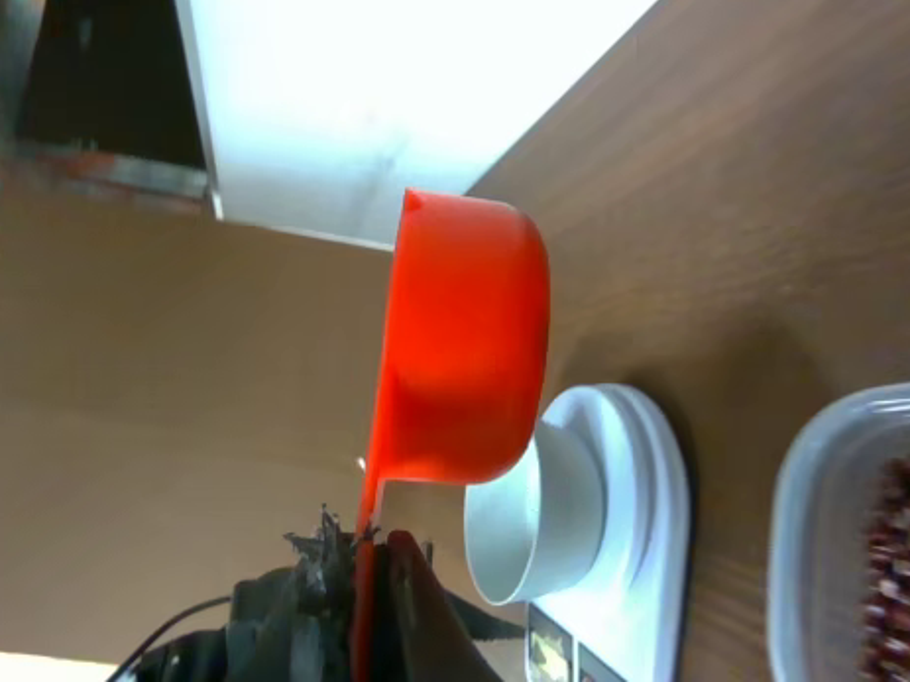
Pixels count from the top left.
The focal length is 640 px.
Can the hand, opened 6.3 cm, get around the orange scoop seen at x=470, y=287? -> yes
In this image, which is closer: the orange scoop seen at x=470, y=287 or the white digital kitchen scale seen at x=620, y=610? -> Going with the orange scoop.
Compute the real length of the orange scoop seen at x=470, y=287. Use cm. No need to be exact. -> Roughly 5 cm at its longest.
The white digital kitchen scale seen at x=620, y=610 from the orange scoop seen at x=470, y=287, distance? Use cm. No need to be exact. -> It comes to 32 cm.
